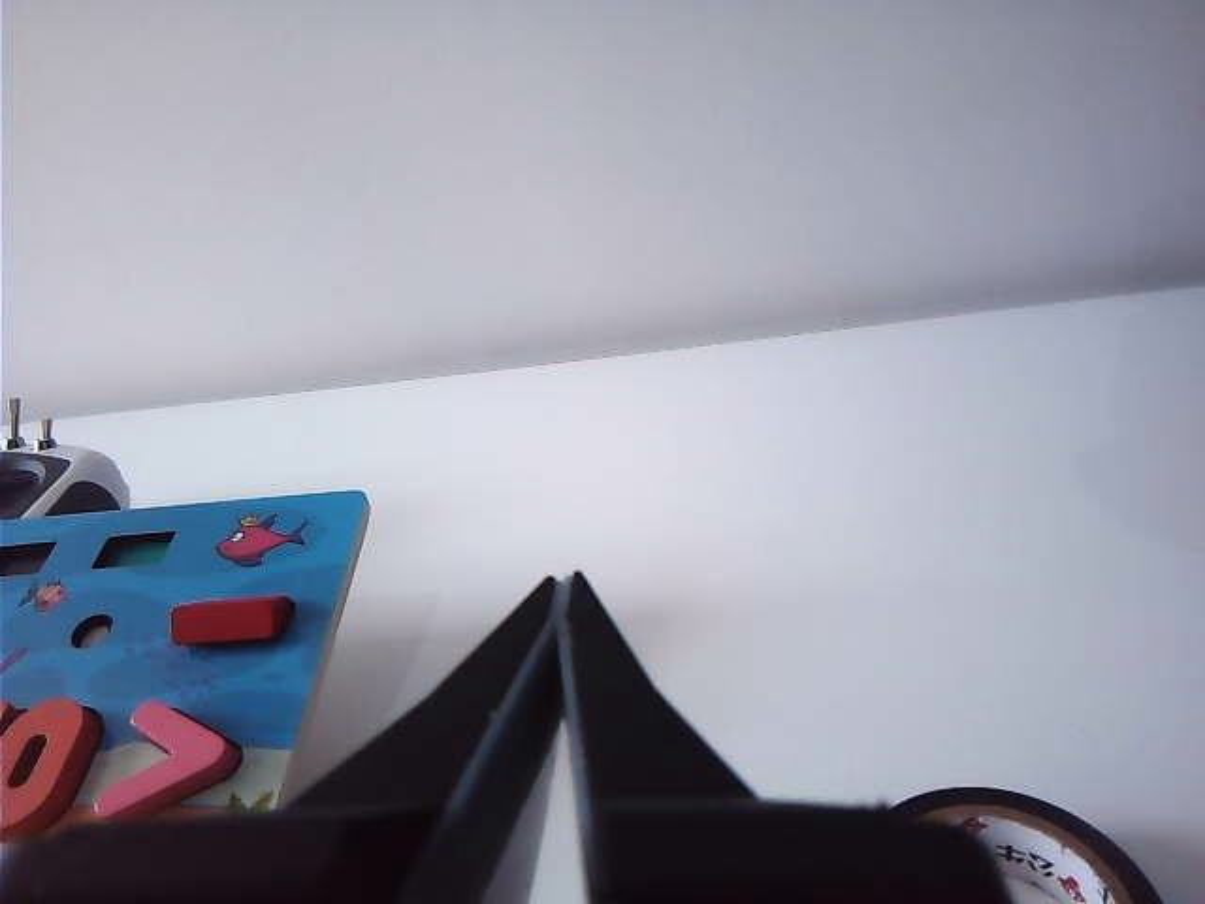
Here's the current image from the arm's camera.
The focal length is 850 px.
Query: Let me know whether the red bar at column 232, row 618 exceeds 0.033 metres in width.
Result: no
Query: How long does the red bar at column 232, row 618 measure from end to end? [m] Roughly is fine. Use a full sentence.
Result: From one end to the other, the red bar at column 232, row 618 is roughly 0.03 metres.
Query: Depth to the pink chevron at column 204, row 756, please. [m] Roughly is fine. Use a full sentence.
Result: The scene depth at the pink chevron at column 204, row 756 is 0.21 metres.
